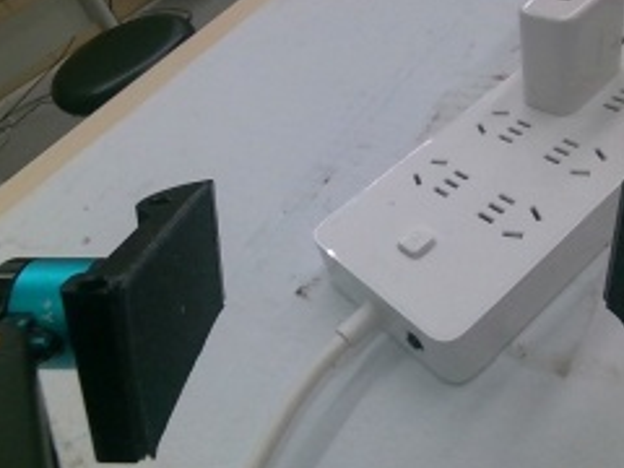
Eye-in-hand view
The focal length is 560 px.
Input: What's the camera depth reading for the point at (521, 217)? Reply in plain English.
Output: The scene depth at the point at (521, 217) is 215 mm.
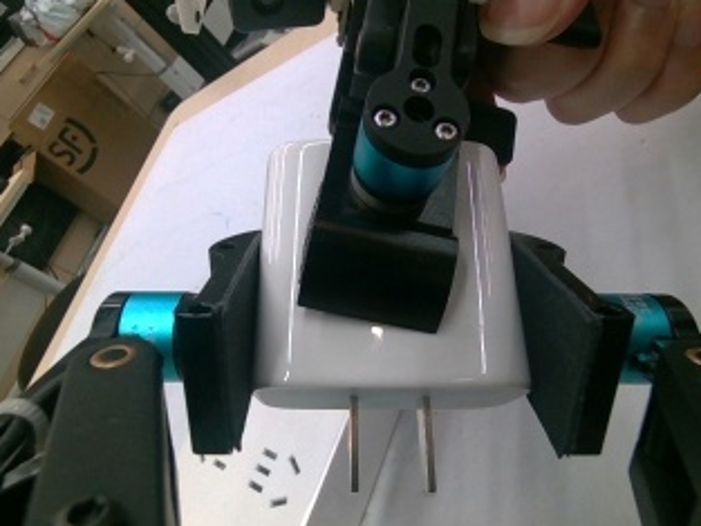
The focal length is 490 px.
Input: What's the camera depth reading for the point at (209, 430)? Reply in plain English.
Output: The scene depth at the point at (209, 430) is 79 mm.
